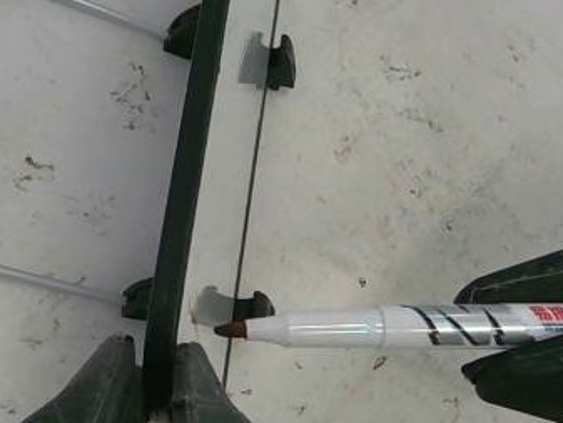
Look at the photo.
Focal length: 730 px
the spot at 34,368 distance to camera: 30.3 cm
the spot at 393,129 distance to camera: 45.3 cm
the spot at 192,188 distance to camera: 13.6 cm
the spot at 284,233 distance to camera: 39.2 cm
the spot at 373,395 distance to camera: 39.0 cm
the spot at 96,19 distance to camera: 37.3 cm
